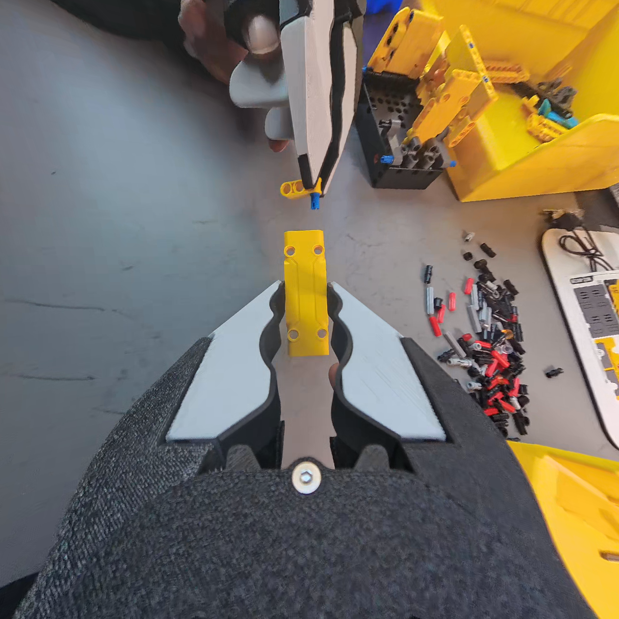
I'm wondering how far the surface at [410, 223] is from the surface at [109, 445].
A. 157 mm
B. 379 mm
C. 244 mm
C. 244 mm
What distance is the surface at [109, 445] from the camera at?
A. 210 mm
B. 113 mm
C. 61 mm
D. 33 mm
C. 61 mm
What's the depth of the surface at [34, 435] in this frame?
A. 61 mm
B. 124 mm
B. 124 mm
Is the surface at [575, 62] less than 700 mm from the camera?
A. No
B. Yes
B. Yes
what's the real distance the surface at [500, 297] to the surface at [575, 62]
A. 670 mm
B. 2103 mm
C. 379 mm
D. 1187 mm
C. 379 mm
